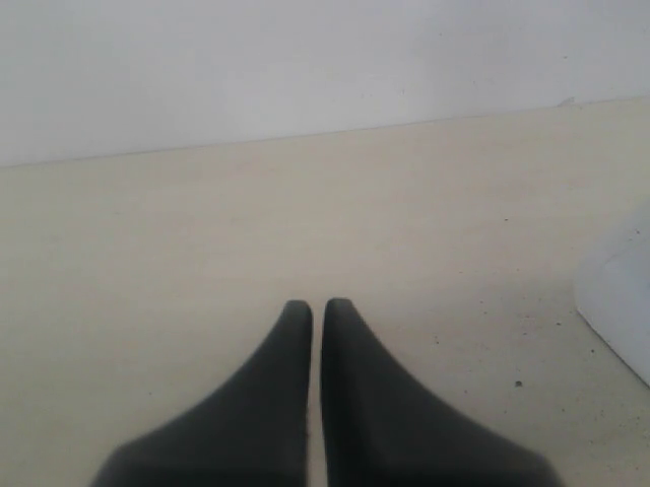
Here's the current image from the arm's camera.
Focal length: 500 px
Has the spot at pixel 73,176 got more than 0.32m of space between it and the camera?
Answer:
Yes.
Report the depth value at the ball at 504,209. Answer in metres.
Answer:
I can't answer that: there isn't a ball in the photo.
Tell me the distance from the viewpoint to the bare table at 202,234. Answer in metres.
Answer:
0.41m.
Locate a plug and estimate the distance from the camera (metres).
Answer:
I can't tell, because I don't see any plug.
